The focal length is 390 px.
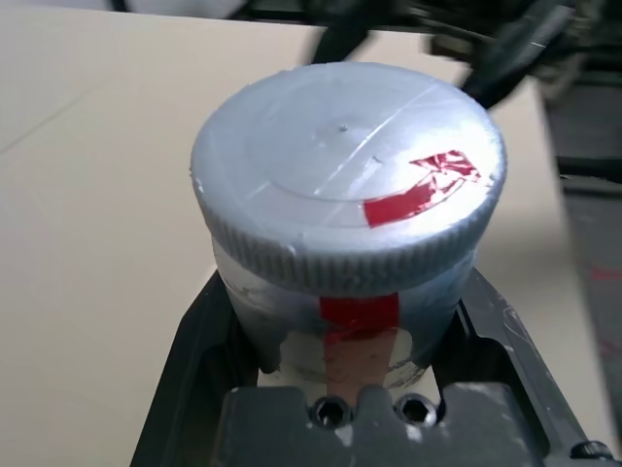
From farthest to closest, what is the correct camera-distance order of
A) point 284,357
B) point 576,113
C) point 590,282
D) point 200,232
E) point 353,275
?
1. point 576,113
2. point 590,282
3. point 200,232
4. point 284,357
5. point 353,275

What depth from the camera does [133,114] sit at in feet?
1.463

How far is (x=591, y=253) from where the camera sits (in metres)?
1.229

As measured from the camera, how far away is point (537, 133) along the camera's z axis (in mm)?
444

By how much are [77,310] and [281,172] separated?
0.271m

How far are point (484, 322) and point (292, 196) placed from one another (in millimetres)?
52

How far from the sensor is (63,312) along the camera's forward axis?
269 mm

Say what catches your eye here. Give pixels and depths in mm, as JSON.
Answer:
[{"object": "small silver-grey cylindrical bottle", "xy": [345, 219], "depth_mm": 58}, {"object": "ribbed round grey cap", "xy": [341, 170], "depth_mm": 65}]

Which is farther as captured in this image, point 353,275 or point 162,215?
point 162,215

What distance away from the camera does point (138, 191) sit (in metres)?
0.357

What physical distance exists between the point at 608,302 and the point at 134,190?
129.1 cm

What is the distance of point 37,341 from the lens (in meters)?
0.254

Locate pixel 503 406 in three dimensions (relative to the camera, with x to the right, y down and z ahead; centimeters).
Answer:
(3.0, 2.7, 6.1)

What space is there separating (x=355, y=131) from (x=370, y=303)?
0.102ft

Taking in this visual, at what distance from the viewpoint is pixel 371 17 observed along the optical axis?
20.8cm

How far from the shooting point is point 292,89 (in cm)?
7.9

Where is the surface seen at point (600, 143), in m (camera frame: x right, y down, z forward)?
(1.176, -0.377, 1.573)

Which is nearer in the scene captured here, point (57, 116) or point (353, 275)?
point (353, 275)
